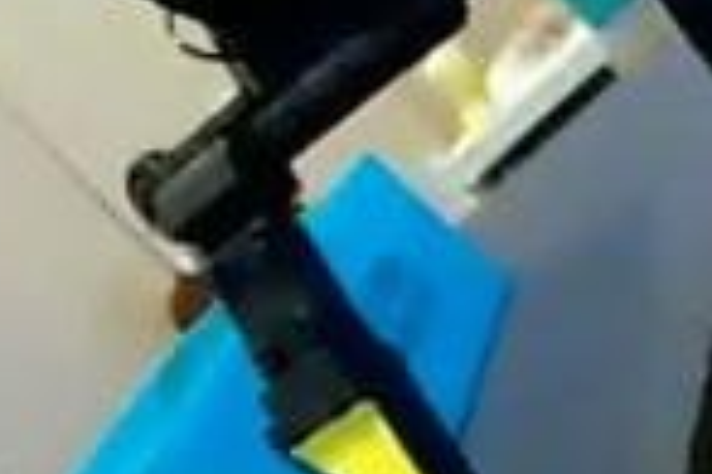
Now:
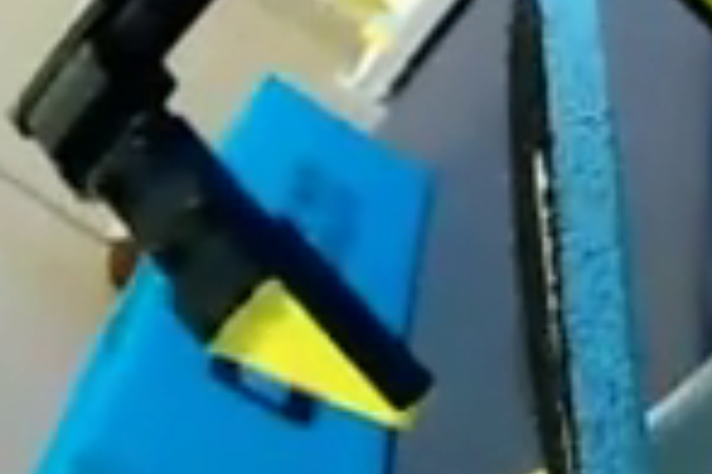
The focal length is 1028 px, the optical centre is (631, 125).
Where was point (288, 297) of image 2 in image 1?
[379, 419]
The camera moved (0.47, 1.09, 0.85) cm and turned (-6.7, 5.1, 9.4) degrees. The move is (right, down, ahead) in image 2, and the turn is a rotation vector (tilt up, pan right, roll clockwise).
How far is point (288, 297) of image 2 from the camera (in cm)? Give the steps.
Match in image 1: (379, 419)
Lens distortion: too large to triangulate
Depth ≈ 17.2 cm
